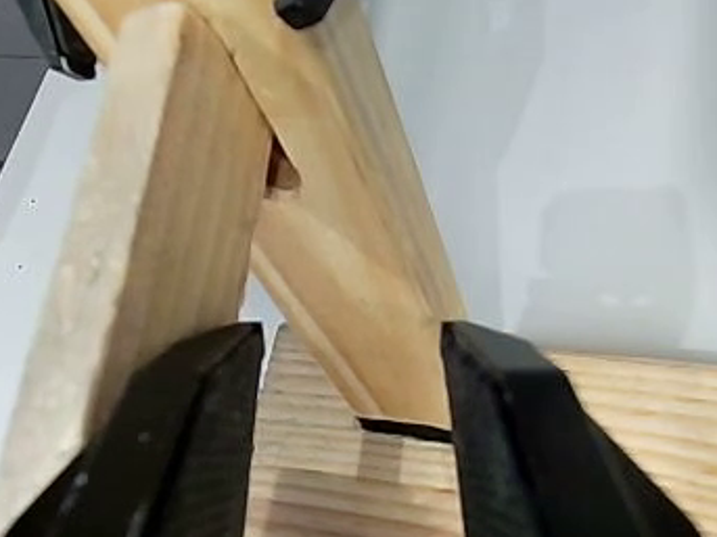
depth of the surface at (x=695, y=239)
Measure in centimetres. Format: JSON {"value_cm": 19.8}
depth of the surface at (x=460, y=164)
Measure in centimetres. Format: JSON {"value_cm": 23.2}
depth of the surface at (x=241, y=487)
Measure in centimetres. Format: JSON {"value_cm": 8.9}
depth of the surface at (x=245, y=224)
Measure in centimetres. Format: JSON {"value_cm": 10.3}
